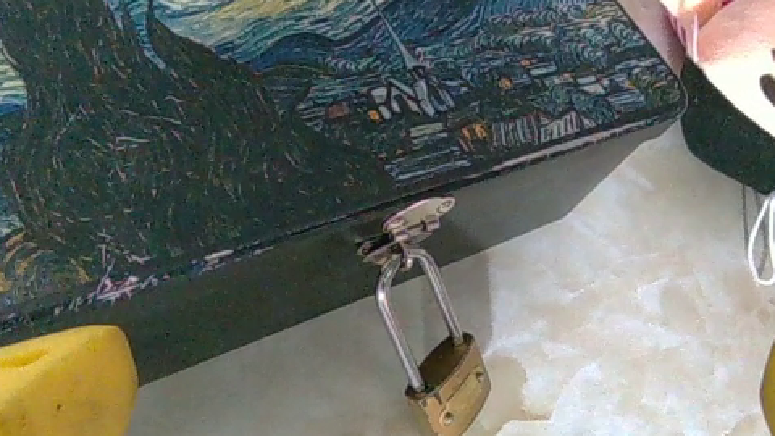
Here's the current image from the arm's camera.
1. What distance is the brass padlock located at (448, 385) from the camera at, in centimetres? Reply in plain English.
The camera is 20 cm from the brass padlock located at (448, 385).
2. How much does the wrist need to advance for the fingertips to be even with the painted box located at (260, 46), in centimetres? Reply in plain English.
10 cm along the approach axis.
3. How far left or right of the fingertips is the painted box located at (260, 46), in centimetres? Reply in plain English.
Looks like 5 cm left.
4. Is the brass padlock located at (448, 385) within 3.8 cm of the gripper's line of approach? (Y/N)
N
